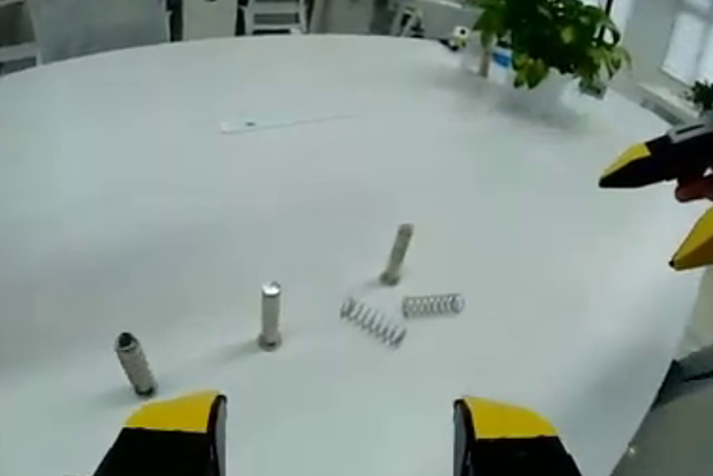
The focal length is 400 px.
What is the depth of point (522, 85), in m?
0.779
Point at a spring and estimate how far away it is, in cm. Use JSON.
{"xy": [380, 324], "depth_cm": 30.0}
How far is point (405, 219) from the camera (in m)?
0.419
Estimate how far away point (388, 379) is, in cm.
26.2
